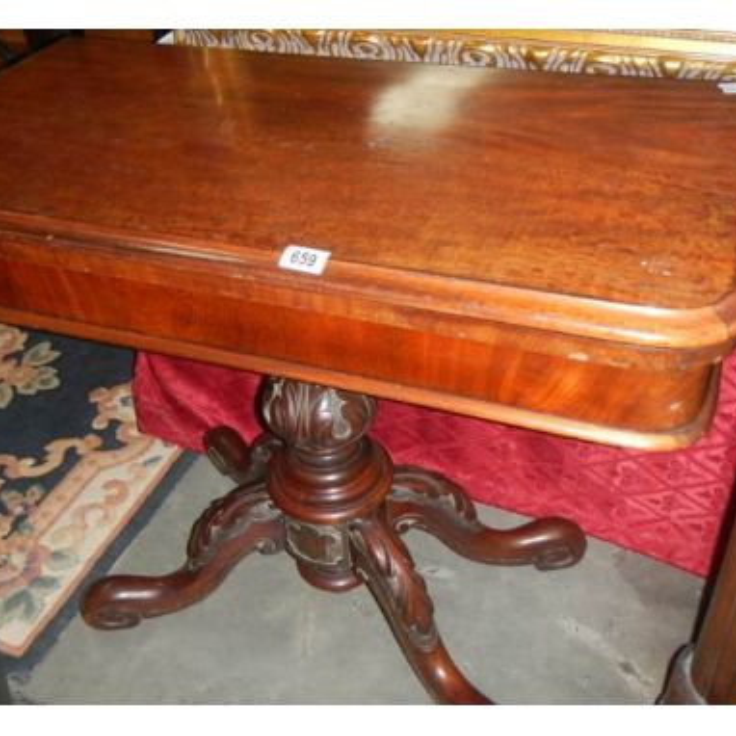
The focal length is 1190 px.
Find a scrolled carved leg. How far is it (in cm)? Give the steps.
Pixel: (201, 563)
Opposite edges: (91, 625), (274, 509)
Span in pixels = √((274 − 91)² + (625 − 509)²) = 217 px
Real span ≈ 28.0 cm
Depth = focal length × real span / span in pixels = 1190 × 28.0 / 217 = 153.5 cm
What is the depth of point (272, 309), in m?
1.064
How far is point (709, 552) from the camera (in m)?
1.558
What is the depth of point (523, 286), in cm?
99.9
